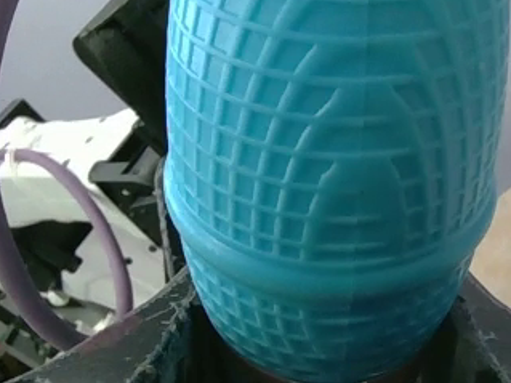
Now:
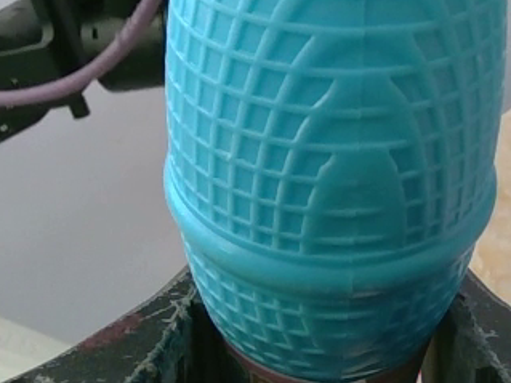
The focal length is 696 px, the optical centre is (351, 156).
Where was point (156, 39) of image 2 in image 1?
hidden
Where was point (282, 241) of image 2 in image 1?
moved
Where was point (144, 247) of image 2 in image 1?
hidden
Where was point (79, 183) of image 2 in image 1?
hidden
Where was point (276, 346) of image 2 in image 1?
on the gripper
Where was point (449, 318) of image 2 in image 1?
on the gripper
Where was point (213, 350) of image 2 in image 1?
on the gripper
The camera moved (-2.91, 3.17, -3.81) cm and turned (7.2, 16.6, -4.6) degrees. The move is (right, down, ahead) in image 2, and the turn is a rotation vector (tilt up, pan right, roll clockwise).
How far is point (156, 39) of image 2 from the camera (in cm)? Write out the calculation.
Match in image 1: hidden, so can't triangulate
Depth by eye ≈ 36.2 cm
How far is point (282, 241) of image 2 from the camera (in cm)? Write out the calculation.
Match in image 1: it moved, so can't triangulate
Depth by eye ≈ 7.9 cm
